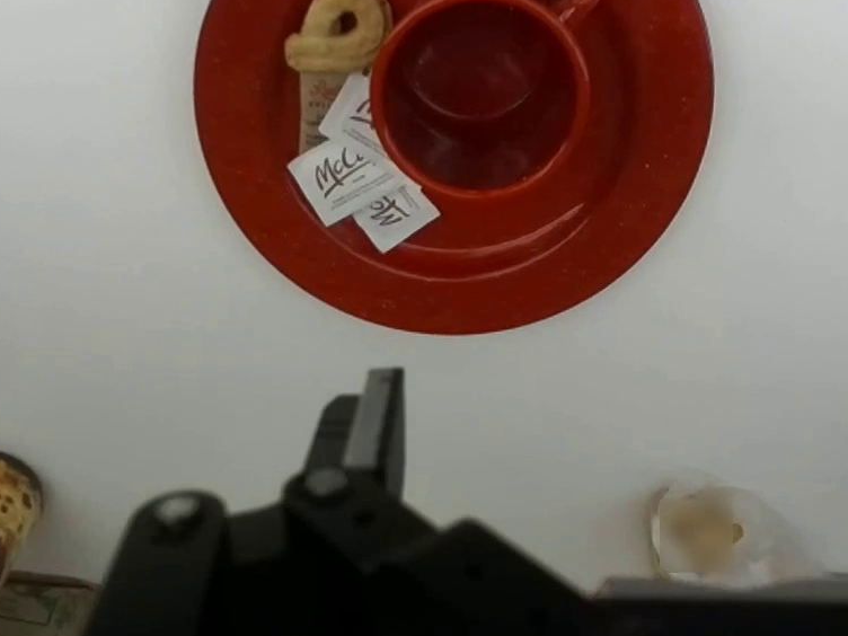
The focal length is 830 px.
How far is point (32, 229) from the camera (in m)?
0.481
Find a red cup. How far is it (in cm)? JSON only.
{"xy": [483, 90], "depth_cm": 42.2}
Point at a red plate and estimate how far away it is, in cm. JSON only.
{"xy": [663, 130], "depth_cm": 42.3}
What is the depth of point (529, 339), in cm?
52.2
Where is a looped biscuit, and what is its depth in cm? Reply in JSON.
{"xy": [329, 51], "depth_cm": 40.1}
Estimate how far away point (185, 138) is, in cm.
44.7
